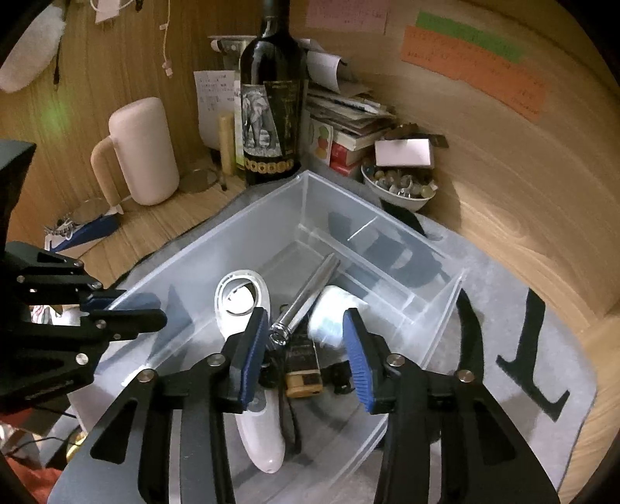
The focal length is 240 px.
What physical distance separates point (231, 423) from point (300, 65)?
33.5 centimetres

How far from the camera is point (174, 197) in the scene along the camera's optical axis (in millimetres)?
321

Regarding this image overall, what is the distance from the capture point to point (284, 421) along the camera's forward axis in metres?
0.14

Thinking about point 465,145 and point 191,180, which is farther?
point 191,180

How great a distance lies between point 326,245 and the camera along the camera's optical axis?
242 millimetres

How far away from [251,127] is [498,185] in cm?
33.5

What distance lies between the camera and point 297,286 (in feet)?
0.73

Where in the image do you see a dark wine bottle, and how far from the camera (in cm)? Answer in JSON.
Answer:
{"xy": [271, 105], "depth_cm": 21.0}

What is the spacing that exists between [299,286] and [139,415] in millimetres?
183

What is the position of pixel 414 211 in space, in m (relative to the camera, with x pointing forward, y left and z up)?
(0.291, -0.146, 0.062)

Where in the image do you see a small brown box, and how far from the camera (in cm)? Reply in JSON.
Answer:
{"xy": [304, 374], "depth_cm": 14.2}

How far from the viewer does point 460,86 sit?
203 mm

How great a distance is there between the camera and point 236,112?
0.916ft

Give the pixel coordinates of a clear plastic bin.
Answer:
(271, 217)

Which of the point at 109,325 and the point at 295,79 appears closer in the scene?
the point at 109,325

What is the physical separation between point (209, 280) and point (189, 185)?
0.23m

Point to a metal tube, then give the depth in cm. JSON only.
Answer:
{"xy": [310, 295], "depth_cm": 18.7}

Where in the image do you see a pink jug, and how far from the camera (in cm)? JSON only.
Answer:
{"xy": [140, 151], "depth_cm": 23.2}

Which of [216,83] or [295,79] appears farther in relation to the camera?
[216,83]

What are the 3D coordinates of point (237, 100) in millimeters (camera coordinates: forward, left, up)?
(264, 90, 211)

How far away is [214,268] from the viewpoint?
179 mm

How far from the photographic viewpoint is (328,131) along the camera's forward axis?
0.885 ft
